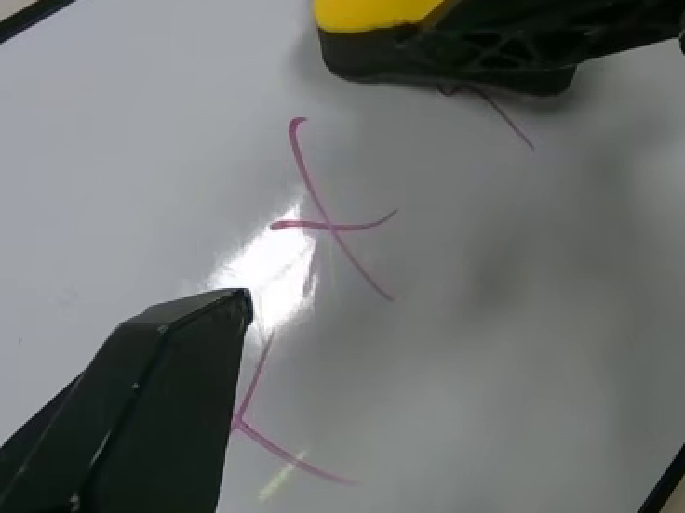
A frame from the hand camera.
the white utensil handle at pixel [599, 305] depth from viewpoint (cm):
No white utensil handle in view
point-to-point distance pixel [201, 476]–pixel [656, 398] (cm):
14.8
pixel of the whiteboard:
[62, 194]
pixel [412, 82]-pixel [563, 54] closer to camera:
pixel [563, 54]
